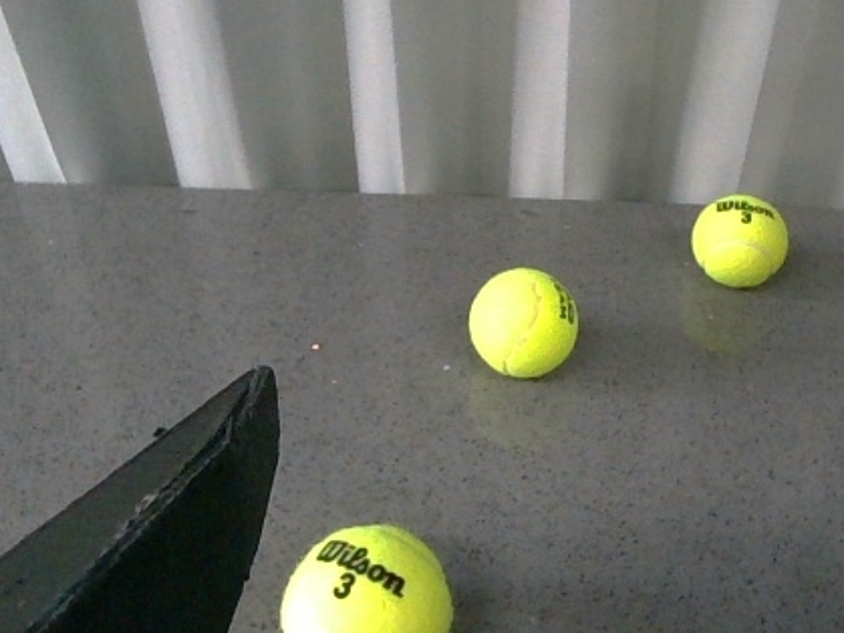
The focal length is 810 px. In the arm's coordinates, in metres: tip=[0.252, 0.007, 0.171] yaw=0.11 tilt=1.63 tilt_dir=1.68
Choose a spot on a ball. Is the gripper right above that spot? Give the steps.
Ball: at (369, 599)
Going straight down, the gripper lands: below the image
Error right in the image: about -0.063 m
Error up in the image: about 0.133 m
Image right, in the arm's axes = (cos(yaw), sin(yaw)) = (cos(0.11), sin(0.11)) = (0.994, 0.110)
Image up, in the arm's axes = (-sin(yaw), cos(yaw)) = (-0.110, 0.994)
Move = error right * image right + error up * image up = -0.063 * (0.994, 0.110) + 0.133 * (-0.110, 0.994) = (-0.077, 0.125) m
New position = tip + move = (0.252, 0.007) + (-0.077, 0.125) = (0.175, 0.132) m
Distance to move = sqrt((-0.077)^2 + 0.125^2) = 0.147 m
Lined up (within 0.02 m)? 0.147 >= 0.02, so no
